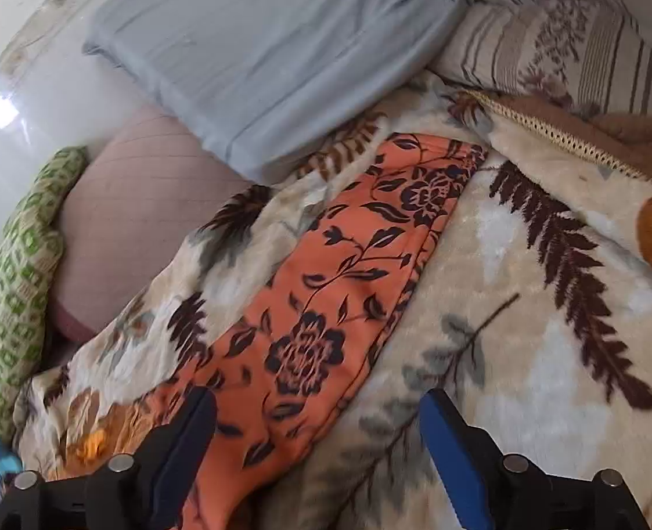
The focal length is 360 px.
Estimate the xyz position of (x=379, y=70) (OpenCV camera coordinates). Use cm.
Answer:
(6.1, -22.1, 36.0)

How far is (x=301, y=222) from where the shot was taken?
0.378 m

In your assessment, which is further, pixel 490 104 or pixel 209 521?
pixel 490 104

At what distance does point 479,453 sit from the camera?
0.072 m

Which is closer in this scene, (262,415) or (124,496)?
(124,496)

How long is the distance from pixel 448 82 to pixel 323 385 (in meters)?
0.372

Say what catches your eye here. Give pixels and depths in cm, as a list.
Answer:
- grey-blue pillow (267, 42): 36.8 cm
- bed (569, 350): 17.6 cm

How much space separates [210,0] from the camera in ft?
1.294

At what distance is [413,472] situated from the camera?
18.5 centimetres

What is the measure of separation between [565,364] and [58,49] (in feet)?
3.226

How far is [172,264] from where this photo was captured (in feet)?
1.549

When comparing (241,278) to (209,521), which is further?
(241,278)

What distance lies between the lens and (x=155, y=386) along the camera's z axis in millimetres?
345

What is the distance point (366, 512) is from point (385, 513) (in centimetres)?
1.3

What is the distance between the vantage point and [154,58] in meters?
0.391

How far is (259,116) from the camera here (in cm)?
36.5

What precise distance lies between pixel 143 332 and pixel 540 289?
48.1 centimetres

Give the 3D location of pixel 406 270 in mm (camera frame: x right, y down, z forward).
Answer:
(63, 4, 279)
